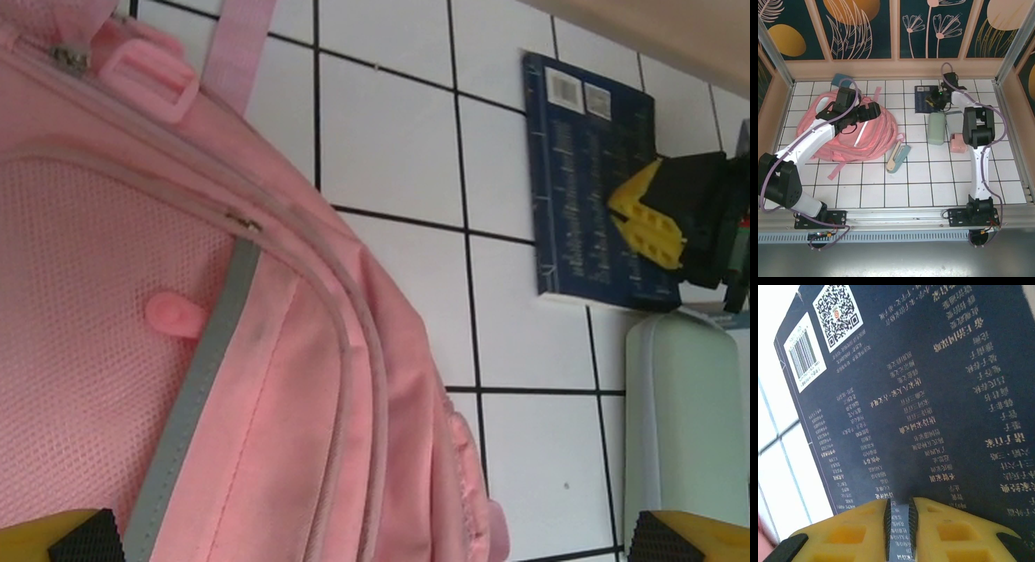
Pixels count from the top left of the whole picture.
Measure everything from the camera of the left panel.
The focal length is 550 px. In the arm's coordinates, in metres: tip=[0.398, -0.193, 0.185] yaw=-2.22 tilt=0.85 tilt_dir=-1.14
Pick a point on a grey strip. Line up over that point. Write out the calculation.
Grey strip: pixel (189, 402)
Where the gripper would land: (222, 510)
Gap right in the picture ≈ -0.014 m
Gap up in the picture ≈ 0.036 m
Picture right, in the arm's axes = (cos(yaw), sin(yaw)) = (cos(-2.22), sin(-2.22)) = (-0.605, -0.797)
Picture up, in the arm's axes = (-sin(yaw), cos(yaw)) = (0.797, -0.605)
Move = gap right × picture right + gap up × picture up = -0.014 × (-0.605, -0.797) + 0.036 × (0.797, -0.605) = (0.037, -0.011) m
Target = tip + move = (0.398, -0.193) + (0.037, -0.011) = (0.435, -0.204) m
Length of the move = √(0.037² + (-0.011)²) = 0.039 m
Lined up to begin with (within 0.02 m)? 0.039 ≥ 0.02, so no
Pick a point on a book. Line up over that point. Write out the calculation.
Book: pixel (579, 194)
Where the gripper would land: (222, 510)
Gap right in the picture ≈ 0.247 m
Gap up in the picture ≈ 0.207 m
Picture right, in the arm's axes = (cos(yaw), sin(yaw)) = (cos(-2.22), sin(-2.22)) = (-0.605, -0.797)
Picture up, in the arm's axes = (-sin(yaw), cos(yaw)) = (0.797, -0.605)
Move = gap right × picture right + gap up × picture up = 0.247 × (-0.605, -0.797) + 0.207 × (0.797, -0.605) = (0.016, -0.322) m
Target = tip + move = (0.398, -0.193) + (0.016, -0.322) = (0.414, -0.515) m
Length of the move = √(0.016² + (-0.322)²) = 0.322 m
Lined up to begin with (within 0.02 m)? 0.322 ≥ 0.02, so no
